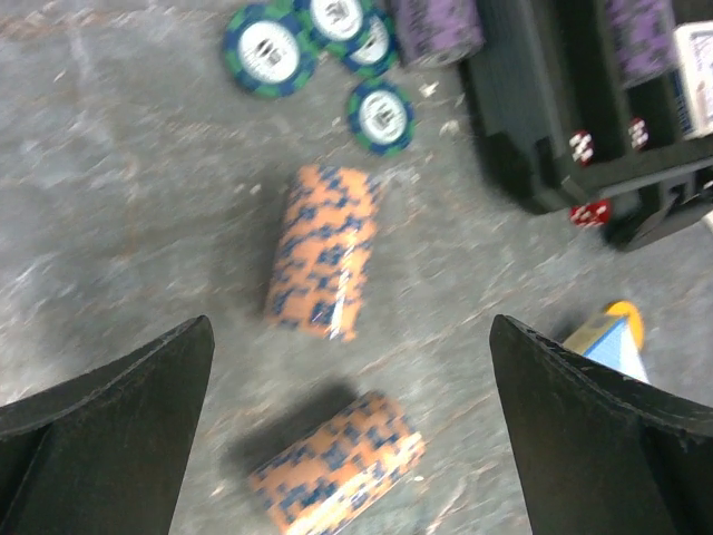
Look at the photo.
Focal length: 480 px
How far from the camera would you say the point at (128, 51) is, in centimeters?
19.5 cm

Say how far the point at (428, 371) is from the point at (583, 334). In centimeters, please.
11.0 cm

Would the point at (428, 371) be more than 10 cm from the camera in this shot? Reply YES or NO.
YES

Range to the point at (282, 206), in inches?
8.8 in

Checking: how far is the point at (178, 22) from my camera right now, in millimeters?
205 mm

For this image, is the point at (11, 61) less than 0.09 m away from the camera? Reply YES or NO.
NO

